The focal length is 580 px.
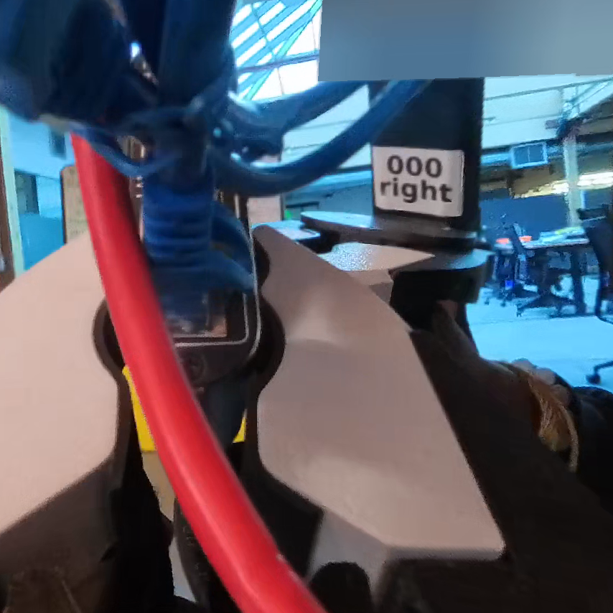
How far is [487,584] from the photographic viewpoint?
66mm

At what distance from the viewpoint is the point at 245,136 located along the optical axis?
3.29 inches

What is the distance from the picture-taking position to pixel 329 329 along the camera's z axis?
3.80 inches

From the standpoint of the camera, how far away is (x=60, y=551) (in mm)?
64

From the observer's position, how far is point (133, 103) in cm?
5.5

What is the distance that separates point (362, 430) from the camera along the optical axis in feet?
0.26

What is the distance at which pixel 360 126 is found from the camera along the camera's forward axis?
12.1 centimetres

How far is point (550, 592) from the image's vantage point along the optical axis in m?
0.07

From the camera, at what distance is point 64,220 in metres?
1.64
